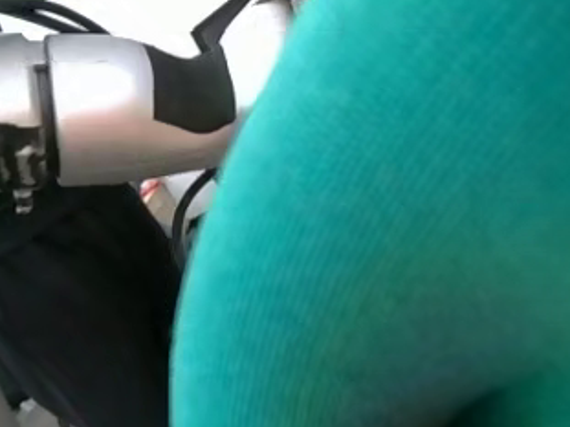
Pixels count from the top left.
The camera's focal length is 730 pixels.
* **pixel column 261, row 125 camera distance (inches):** 2.0
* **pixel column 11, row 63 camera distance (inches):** 12.0
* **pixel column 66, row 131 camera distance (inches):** 12.4
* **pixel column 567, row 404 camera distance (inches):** 2.1
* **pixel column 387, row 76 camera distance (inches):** 1.9
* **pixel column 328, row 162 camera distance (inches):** 1.9
